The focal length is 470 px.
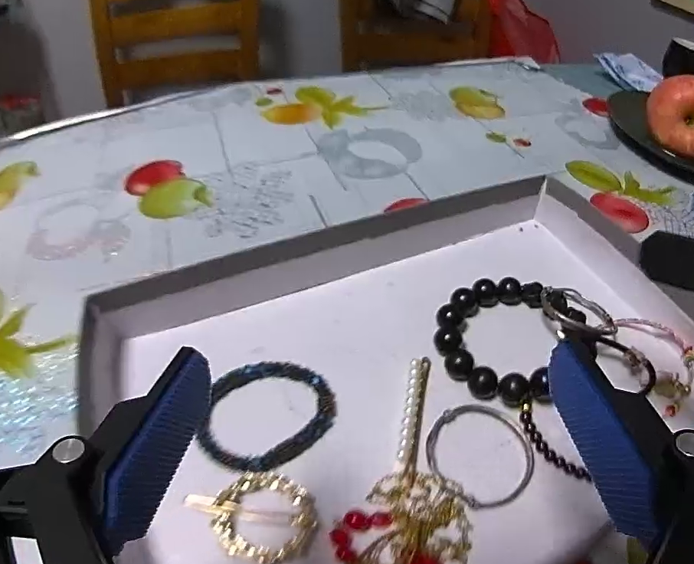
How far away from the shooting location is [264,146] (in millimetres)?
394

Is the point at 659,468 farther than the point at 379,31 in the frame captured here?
No

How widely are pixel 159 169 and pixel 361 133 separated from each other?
0.598 ft

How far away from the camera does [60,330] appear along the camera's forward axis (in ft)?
0.789

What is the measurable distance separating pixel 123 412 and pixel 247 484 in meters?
0.108

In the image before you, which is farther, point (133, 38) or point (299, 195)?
point (133, 38)

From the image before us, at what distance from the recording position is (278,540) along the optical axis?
0.540 feet

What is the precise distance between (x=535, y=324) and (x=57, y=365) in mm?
265

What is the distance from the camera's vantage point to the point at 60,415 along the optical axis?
20.1 centimetres

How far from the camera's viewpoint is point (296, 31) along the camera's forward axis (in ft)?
3.720

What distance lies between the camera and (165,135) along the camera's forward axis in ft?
1.350

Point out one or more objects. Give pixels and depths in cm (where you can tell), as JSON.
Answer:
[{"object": "pearl pin", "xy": [414, 419], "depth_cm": 20.5}, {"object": "blue bracelet", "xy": [267, 423]}, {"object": "plain wire hoop", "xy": [482, 457]}, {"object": "gold ring brooch", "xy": [267, 519]}, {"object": "tray", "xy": [306, 247], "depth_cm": 25.0}]

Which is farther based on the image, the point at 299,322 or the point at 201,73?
the point at 201,73

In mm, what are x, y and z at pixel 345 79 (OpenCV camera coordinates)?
(-4, -232, 509)

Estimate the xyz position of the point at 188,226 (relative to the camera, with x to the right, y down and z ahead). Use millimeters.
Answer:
(-110, -36, 312)

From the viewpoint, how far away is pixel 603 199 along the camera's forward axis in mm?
342

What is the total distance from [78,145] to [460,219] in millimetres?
371

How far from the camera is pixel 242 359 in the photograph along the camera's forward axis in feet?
0.761
